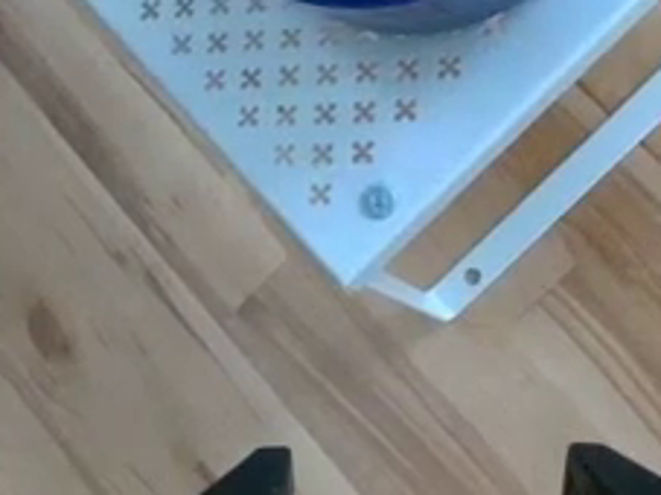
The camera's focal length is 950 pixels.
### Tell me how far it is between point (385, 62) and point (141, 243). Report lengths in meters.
Approximately 0.207 meters.

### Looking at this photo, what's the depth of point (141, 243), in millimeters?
About 433 millimeters from the camera.

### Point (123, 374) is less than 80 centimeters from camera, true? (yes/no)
yes

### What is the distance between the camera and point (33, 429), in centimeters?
It's roughly 43.4 centimeters from the lens.

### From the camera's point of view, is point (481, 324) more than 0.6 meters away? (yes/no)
no

